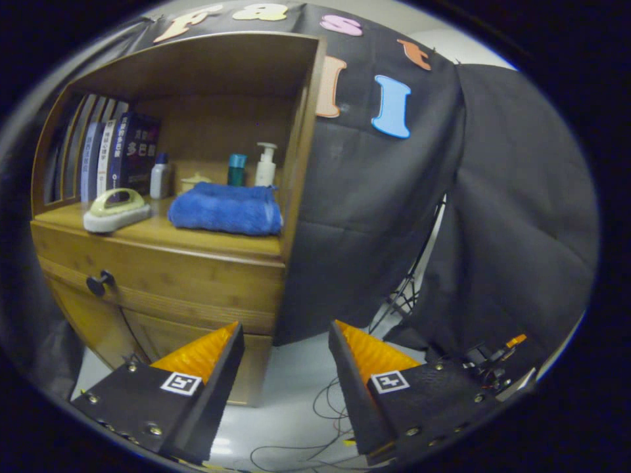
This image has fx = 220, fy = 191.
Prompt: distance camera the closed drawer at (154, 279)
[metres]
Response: That's 0.224 m.

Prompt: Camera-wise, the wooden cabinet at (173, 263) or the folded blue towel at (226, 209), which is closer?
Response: Closer: the wooden cabinet

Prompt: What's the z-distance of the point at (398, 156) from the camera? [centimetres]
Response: Approximately 65.0 cm.

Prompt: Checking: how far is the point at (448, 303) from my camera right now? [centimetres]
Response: 78.6 cm from the camera.

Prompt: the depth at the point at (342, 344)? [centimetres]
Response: About 10.9 cm from the camera.

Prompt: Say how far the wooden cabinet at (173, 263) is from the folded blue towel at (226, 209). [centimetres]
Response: 11.3 cm or so.

